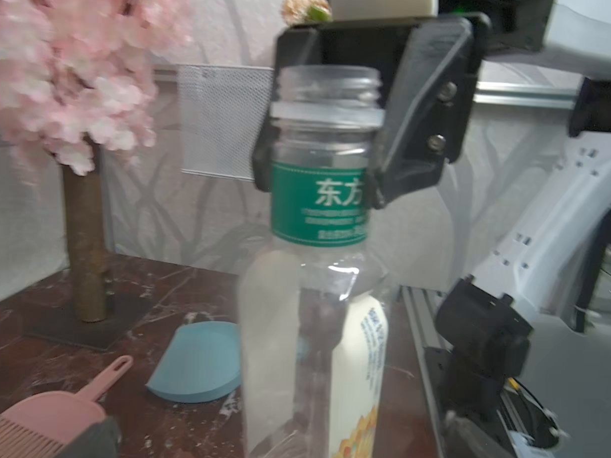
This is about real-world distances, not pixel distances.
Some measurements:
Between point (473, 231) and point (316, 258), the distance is 66.6 centimeters.
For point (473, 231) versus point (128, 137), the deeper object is point (473, 231).
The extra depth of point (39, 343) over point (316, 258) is 33.0 centimeters.
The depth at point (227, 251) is 80.1 centimeters.
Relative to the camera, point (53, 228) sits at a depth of 68.9 centimeters.
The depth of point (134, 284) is 64.0 centimeters.
